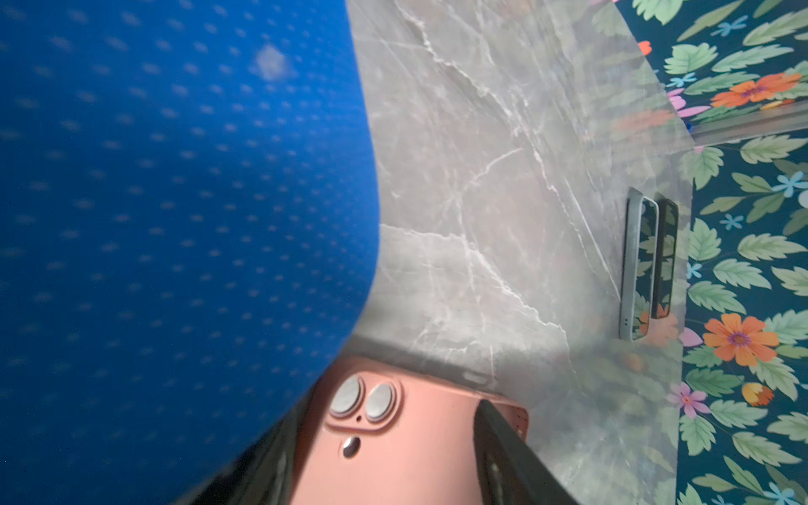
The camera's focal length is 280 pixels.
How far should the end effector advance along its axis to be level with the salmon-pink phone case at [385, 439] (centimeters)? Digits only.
1.1
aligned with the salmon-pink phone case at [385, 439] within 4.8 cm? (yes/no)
yes
